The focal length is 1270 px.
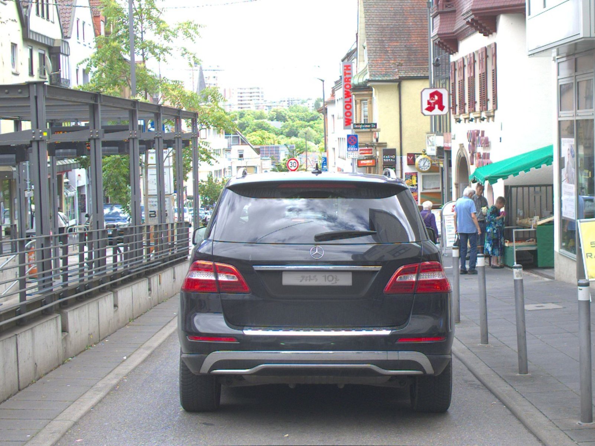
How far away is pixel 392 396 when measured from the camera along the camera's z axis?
8.86m

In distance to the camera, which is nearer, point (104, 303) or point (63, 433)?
point (63, 433)

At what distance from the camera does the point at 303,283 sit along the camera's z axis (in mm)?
8165

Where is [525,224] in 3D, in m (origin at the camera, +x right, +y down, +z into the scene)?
(5.09, 0.04, 28.47)

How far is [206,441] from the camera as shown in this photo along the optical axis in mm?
8113

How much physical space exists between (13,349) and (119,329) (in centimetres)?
466

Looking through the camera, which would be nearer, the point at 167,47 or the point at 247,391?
the point at 247,391

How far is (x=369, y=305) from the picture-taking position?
8.13 meters

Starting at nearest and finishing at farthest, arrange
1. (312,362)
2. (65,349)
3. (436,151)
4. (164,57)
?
1. (312,362)
2. (65,349)
3. (164,57)
4. (436,151)

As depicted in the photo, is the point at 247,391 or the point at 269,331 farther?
the point at 247,391

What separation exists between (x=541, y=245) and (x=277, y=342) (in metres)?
19.4

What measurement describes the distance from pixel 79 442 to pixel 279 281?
1627 millimetres

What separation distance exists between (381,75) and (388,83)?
81cm

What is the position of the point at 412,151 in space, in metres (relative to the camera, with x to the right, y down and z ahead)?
(5.79, -3.57, 64.14)

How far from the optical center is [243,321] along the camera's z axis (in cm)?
811

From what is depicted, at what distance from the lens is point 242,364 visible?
8.05 m

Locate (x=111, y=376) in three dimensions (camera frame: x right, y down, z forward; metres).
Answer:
(-1.61, 1.33, 11.09)

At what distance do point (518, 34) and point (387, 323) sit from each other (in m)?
21.1

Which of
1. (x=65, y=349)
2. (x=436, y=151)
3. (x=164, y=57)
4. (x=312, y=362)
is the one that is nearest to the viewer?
(x=312, y=362)

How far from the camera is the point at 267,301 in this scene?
8100 mm

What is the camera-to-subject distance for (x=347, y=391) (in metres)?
8.37

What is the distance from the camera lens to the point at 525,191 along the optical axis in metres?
28.4

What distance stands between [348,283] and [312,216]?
49 centimetres
